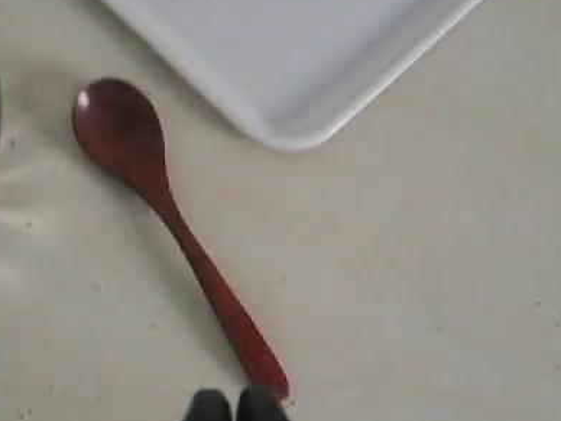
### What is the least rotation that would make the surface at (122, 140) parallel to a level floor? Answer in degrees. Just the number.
11

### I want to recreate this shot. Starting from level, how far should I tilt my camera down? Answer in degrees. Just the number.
69

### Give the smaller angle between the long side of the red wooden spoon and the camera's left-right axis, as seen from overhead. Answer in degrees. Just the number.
62

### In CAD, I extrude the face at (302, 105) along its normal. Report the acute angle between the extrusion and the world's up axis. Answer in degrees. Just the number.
4

